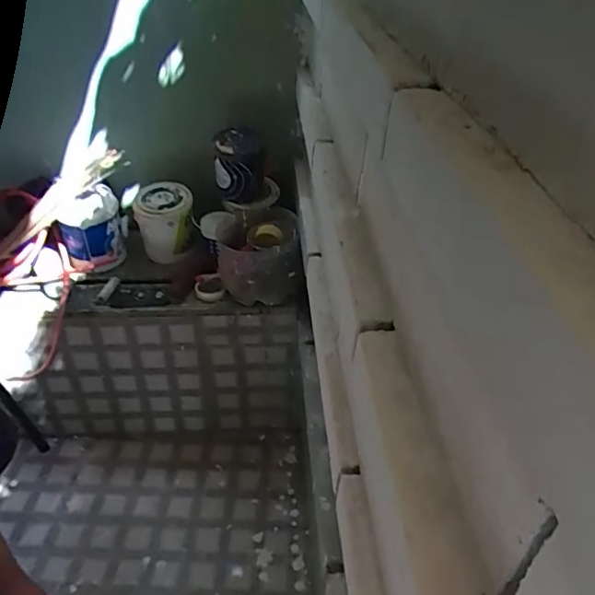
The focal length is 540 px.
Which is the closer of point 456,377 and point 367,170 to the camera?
point 456,377

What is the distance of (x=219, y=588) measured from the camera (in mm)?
1463

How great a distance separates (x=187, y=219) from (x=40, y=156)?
0.475 metres

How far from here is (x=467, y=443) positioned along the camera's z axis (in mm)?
432

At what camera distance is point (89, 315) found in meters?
1.475

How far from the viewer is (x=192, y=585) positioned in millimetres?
1454

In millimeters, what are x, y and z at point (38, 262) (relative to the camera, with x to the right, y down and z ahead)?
(-751, -103, 1552)

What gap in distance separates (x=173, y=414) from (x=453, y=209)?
152.8 cm

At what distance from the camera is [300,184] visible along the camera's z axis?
5.339 ft

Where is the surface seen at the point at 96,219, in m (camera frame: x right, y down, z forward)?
(-0.563, -0.218, 1.500)

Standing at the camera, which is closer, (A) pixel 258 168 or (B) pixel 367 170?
(B) pixel 367 170

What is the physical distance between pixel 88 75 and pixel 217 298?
0.778m

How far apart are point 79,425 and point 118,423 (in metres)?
0.124

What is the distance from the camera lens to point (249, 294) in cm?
148.8

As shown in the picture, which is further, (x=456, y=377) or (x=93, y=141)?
(x=93, y=141)

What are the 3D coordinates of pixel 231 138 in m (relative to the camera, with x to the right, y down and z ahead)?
(-0.182, -0.440, 1.484)

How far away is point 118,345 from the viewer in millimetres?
1530

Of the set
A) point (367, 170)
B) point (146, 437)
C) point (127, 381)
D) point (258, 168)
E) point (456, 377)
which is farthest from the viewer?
point (146, 437)

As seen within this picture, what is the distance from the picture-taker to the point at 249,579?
4.893 ft

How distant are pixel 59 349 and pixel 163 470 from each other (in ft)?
1.687

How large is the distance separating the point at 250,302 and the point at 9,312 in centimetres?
66.7

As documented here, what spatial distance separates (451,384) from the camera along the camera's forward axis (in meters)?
0.458

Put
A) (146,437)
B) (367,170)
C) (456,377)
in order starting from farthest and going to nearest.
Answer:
(146,437)
(367,170)
(456,377)
